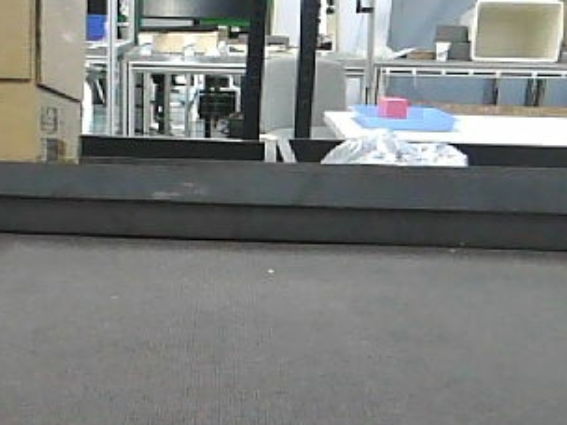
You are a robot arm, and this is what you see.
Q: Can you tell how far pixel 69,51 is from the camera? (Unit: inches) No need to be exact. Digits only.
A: 42
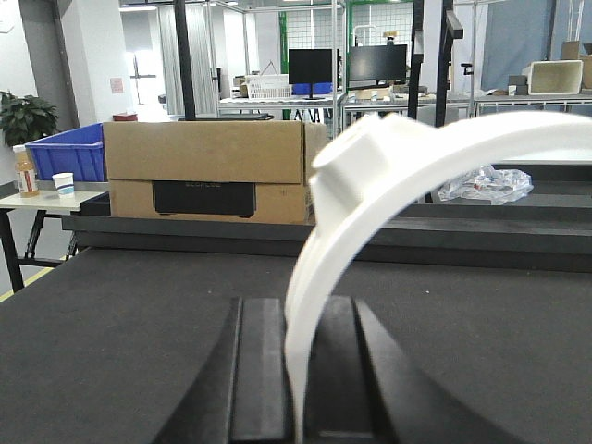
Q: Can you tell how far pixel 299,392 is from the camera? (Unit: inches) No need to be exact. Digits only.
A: 3
